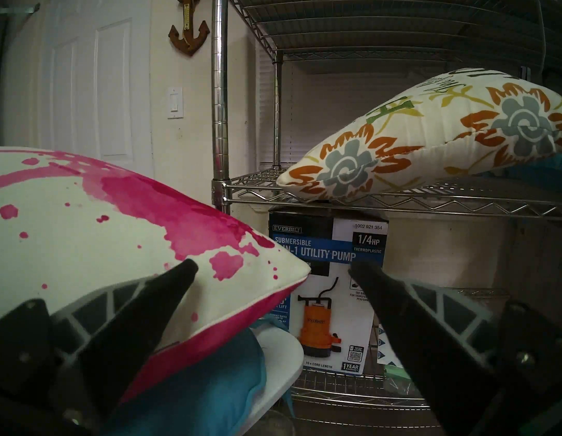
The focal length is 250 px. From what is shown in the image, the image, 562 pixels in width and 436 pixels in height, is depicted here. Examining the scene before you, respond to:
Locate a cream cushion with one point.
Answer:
[448,137]

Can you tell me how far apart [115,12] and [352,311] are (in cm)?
143.8

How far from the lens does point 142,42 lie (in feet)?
2.878

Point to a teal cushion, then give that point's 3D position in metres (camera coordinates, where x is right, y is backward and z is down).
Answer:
[189,399], at (-0.064, -0.166, 0.131)

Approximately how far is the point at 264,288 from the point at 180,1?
1096 mm

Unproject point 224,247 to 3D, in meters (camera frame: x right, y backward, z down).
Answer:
(-0.033, -0.148, 0.018)

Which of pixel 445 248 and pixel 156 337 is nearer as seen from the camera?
pixel 156 337

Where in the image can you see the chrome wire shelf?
(412,198)

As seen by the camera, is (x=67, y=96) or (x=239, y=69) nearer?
(x=239, y=69)

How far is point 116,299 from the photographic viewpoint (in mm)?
76

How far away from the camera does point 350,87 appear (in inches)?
33.58

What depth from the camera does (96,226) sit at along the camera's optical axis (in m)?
0.114

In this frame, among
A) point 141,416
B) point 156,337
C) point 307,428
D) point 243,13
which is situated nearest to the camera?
point 156,337

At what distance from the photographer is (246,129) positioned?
87.9cm

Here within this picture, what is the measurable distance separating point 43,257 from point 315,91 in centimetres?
95.8

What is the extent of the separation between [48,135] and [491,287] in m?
2.153

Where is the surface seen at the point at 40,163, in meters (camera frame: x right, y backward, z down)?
(-0.139, -0.121, -0.030)

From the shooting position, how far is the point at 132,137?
0.996 meters

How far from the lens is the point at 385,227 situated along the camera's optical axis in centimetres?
40.2

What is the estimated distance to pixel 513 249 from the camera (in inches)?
30.11
